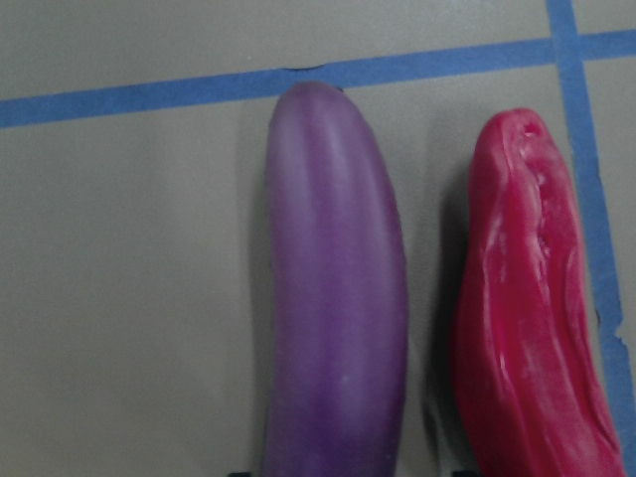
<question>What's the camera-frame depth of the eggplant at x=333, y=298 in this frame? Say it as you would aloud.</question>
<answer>Five inches</answer>
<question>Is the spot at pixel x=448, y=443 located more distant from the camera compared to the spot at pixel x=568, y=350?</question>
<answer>Yes</answer>
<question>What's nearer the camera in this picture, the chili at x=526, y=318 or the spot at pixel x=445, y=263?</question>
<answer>The chili at x=526, y=318</answer>
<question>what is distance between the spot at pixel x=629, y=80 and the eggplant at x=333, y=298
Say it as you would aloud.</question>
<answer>Five inches</answer>
